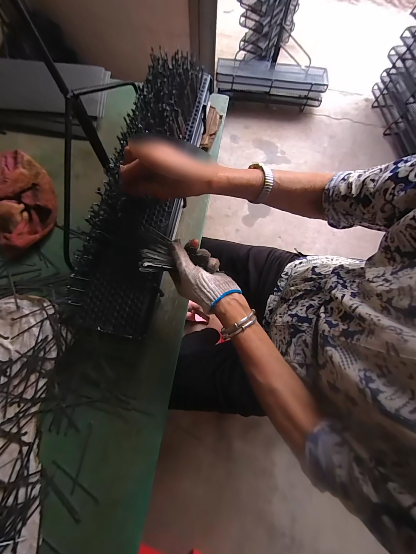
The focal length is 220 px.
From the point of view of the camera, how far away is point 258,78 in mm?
1270

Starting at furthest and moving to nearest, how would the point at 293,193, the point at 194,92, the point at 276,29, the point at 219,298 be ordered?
the point at 276,29, the point at 194,92, the point at 293,193, the point at 219,298

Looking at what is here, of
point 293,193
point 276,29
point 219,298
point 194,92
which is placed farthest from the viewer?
point 276,29

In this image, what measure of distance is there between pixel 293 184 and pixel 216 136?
1.096 feet

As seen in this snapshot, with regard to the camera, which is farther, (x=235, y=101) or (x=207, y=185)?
(x=235, y=101)

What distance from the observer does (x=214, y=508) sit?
84.1 centimetres

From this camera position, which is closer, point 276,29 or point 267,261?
point 267,261

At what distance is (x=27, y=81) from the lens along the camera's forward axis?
22.87 inches

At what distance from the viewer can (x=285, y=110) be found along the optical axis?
4.508 feet

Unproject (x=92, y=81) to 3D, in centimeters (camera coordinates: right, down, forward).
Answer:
(-31.1, -52.7, 60.1)

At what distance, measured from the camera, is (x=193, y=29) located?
107.1 centimetres

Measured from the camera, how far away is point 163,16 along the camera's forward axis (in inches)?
50.94

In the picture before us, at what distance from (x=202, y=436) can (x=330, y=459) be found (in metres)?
0.796

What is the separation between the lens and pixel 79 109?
1.078 ft

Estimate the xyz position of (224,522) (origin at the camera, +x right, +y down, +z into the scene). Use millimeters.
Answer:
(61, 939, 854)

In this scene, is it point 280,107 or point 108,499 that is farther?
point 280,107

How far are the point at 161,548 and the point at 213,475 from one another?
0.254m

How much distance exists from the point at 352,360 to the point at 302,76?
64.13 inches

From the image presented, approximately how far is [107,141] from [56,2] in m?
1.261

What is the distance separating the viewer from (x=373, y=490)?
0.664ft

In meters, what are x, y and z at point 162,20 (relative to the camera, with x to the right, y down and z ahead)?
(-0.266, -1.504, 1.305)

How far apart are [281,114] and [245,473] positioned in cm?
188.9

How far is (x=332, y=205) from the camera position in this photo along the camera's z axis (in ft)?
1.165
